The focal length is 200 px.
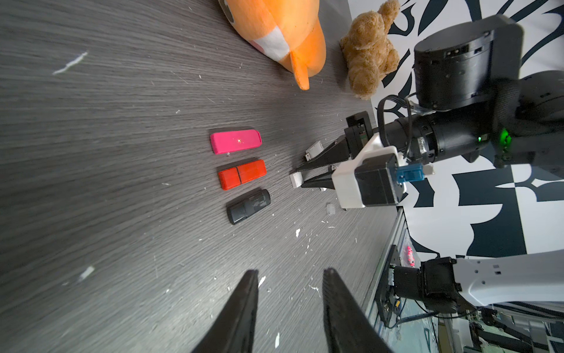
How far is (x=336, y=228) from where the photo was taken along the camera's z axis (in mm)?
335

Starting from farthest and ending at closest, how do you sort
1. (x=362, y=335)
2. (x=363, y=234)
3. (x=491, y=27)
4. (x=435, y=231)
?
(x=435, y=231) → (x=363, y=234) → (x=491, y=27) → (x=362, y=335)

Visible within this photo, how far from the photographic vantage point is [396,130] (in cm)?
21.7

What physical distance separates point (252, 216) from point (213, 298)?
0.073 m

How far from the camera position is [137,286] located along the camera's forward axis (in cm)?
12.6

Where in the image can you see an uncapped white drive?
[314,149]

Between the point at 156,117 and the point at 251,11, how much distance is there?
11.8 centimetres

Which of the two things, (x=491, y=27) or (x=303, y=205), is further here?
(x=303, y=205)

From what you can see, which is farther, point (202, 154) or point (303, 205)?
point (303, 205)

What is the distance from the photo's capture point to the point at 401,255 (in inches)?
22.92

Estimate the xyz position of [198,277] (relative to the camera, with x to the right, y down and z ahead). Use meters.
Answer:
(-0.070, 0.079, 0.155)

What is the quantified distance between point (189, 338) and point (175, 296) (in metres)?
0.031

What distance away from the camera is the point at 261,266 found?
0.204 metres

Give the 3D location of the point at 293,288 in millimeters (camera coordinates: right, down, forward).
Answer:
(8, 132, 234)

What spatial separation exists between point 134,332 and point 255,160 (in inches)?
6.13

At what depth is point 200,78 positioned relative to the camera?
0.184 meters

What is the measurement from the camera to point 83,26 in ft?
0.412

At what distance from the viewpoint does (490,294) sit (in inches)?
13.23
